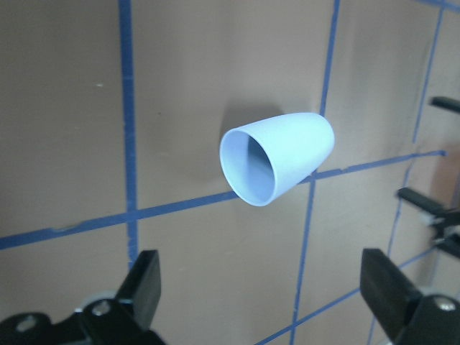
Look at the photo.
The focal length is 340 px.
TCP correction for the cup at (270, 154) (centimetres; positive means right and up) = +1.5, +2.6
TCP to the cup at (270, 154) along tool axis (centimetres) = 13.7
